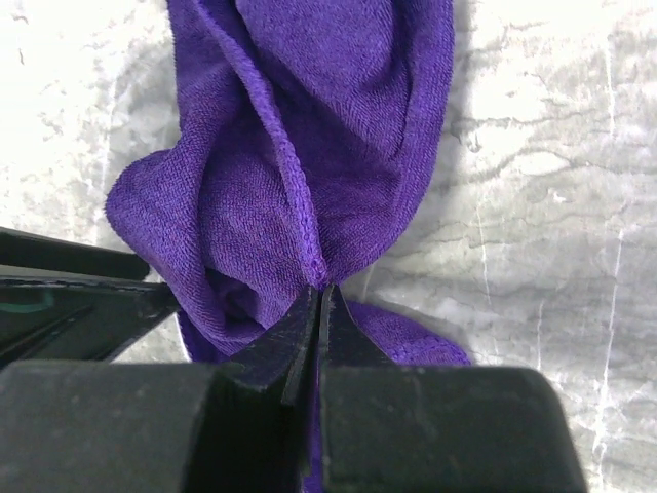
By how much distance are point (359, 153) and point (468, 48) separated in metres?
0.050

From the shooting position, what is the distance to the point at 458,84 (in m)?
0.138

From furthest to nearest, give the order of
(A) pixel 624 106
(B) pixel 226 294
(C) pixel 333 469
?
(B) pixel 226 294 → (A) pixel 624 106 → (C) pixel 333 469

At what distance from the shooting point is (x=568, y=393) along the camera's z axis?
15.5 centimetres

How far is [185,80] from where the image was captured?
0.479ft

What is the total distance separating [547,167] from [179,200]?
12.6cm

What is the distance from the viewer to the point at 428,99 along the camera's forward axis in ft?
0.410

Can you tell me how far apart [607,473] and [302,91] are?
18.8cm

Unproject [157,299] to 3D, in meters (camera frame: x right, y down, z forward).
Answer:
(-0.075, 0.023, 0.169)

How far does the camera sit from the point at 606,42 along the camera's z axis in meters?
0.120

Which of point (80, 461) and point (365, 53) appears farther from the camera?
point (365, 53)

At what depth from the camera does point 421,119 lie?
4.97 inches

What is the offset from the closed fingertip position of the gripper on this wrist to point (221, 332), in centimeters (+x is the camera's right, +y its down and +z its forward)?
(-4.1, 1.7, 1.2)

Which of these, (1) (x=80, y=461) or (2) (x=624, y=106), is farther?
(2) (x=624, y=106)

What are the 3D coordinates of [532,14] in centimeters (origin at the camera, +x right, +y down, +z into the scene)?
(6.1, -7.1, 12.4)

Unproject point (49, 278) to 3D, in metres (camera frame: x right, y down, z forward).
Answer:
(-0.098, 0.012, 0.137)

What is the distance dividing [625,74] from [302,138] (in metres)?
0.104

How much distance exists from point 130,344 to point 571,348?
0.173 m

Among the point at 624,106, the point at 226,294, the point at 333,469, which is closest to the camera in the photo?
the point at 333,469

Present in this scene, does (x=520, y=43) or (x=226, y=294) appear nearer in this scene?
(x=520, y=43)

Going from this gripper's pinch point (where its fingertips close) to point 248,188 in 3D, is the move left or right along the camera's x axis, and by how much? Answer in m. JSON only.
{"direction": "left", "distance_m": 0.026}

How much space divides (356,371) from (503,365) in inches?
5.82

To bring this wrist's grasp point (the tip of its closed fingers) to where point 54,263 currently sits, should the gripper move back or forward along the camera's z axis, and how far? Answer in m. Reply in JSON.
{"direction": "forward", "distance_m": 0.032}

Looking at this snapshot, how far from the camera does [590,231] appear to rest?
136 millimetres

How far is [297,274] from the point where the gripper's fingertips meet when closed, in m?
0.012

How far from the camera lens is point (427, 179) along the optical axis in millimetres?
133

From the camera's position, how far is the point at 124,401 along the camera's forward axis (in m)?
0.032
